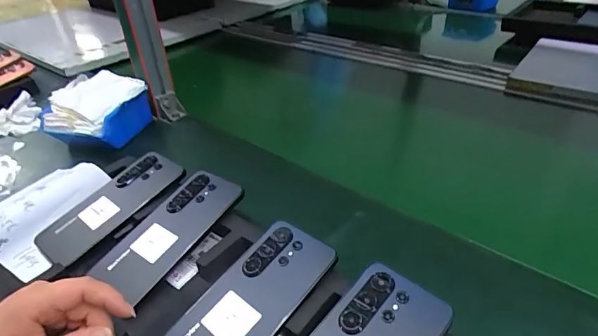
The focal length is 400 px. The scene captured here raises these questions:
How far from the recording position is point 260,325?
32.4 centimetres

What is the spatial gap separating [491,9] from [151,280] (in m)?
1.200

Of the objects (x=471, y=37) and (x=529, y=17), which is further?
(x=471, y=37)

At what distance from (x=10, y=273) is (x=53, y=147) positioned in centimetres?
33.9

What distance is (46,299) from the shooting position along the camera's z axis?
0.923 feet

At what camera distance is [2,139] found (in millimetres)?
717

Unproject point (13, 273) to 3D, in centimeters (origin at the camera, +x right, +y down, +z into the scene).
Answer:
(-30.2, 11.2, 42.4)

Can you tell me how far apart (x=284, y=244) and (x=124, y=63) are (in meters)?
0.898

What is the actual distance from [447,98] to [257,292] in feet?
2.430

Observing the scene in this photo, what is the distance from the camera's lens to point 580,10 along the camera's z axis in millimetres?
995

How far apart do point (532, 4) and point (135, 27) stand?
0.929 meters

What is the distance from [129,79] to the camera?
2.204ft

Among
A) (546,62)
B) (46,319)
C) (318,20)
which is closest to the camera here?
(46,319)

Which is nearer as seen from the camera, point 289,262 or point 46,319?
point 46,319

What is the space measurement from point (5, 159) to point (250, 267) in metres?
0.512

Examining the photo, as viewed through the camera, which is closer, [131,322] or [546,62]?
[131,322]

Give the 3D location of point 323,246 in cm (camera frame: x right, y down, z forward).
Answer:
(2.2, 7.2, 36.6)

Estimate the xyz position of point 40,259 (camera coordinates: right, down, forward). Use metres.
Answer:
(-0.282, 0.100, 0.438)

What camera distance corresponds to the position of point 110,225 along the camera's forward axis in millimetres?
450

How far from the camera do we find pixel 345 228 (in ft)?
1.501

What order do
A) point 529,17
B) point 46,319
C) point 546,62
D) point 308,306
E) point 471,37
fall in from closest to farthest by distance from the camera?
point 46,319 < point 308,306 < point 546,62 < point 529,17 < point 471,37

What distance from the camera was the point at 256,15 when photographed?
145.1 centimetres

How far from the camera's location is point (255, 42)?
1166 mm
